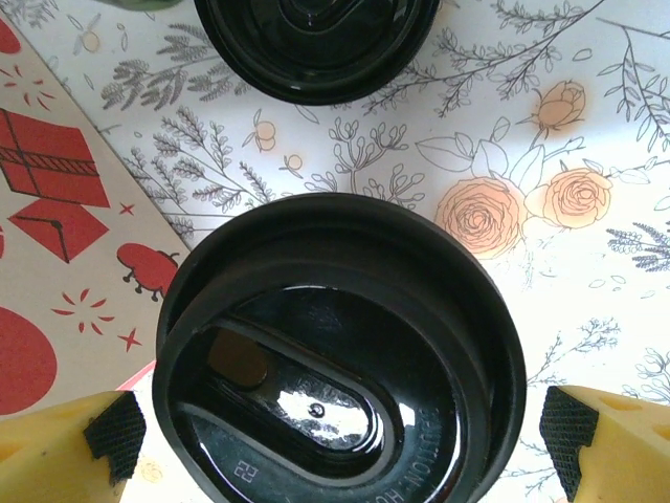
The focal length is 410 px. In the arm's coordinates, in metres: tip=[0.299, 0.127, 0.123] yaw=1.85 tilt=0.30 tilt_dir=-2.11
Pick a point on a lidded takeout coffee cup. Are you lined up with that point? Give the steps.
Lidded takeout coffee cup: pixel (335, 347)
Going straight down, the gripper lands at: (346, 396)
Gap right in the picture ≈ -0.002 m
Gap up in the picture ≈ 0.013 m
Picture right, in the arm's axes = (cos(yaw), sin(yaw)) = (cos(1.85), sin(1.85)) = (-0.276, 0.961)
Picture up, in the arm's axes = (-sin(yaw), cos(yaw)) = (-0.961, -0.276)
Move = gap right × picture right + gap up × picture up = -0.002 × (-0.276, 0.961) + 0.013 × (-0.961, -0.276) = (-0.012, -0.006) m
New position = tip + move = (0.299, 0.127) + (-0.012, -0.006) = (0.287, 0.121) m
Length of the move = √((-0.012)² + (-0.006)²) = 0.013 m
Lined up (within 0.02 m)? 0.013 < 0.02, so yes
